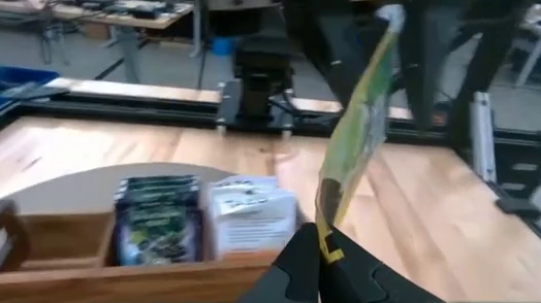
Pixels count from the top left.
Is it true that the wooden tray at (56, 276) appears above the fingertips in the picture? No
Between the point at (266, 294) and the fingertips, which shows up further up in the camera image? The fingertips
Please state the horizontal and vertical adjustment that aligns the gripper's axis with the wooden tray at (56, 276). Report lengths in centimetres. Left by 17.0 cm, down by 8.3 cm
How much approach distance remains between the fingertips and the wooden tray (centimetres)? 9.5 cm
